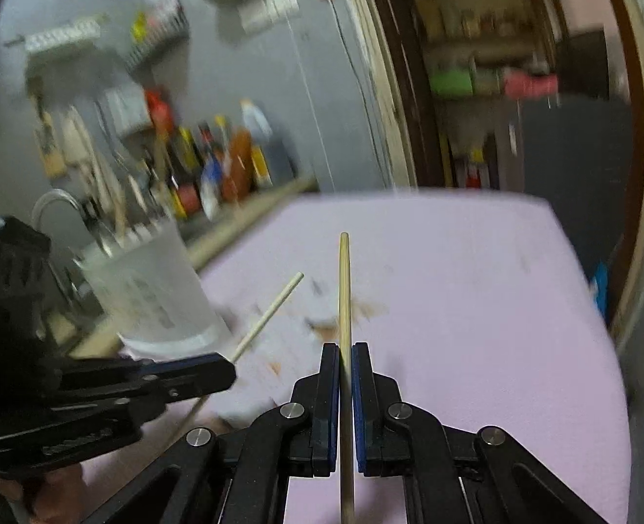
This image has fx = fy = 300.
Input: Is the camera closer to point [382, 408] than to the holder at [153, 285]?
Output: Yes.
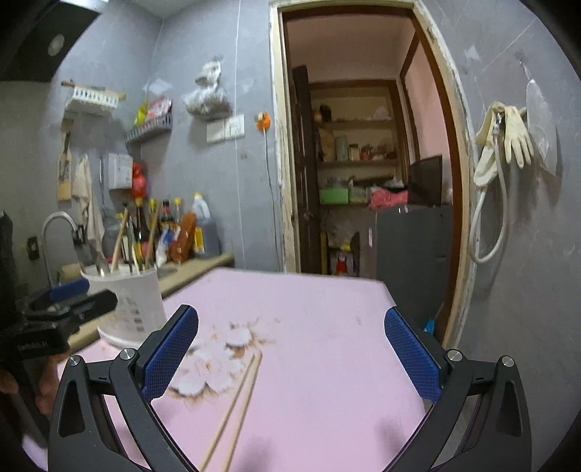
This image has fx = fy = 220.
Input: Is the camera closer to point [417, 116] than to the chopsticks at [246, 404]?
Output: No.
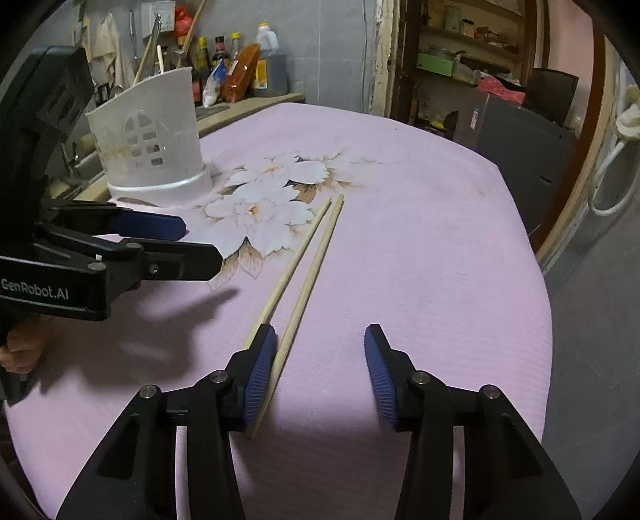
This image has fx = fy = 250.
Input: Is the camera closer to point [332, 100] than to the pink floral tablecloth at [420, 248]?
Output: No.
